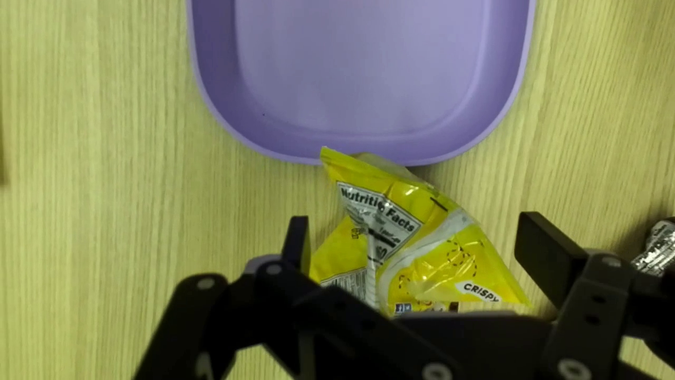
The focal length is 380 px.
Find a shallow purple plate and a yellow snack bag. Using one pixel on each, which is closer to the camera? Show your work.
Shallow purple plate: pixel (383, 77), depth ≈ 23.7 cm
Yellow snack bag: pixel (406, 254), depth ≈ 18.7 cm
Comparison: 18.7 < 23.7
Closer: yellow snack bag
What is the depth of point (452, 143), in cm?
22.4
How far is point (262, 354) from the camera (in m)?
0.269
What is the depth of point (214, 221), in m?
0.253
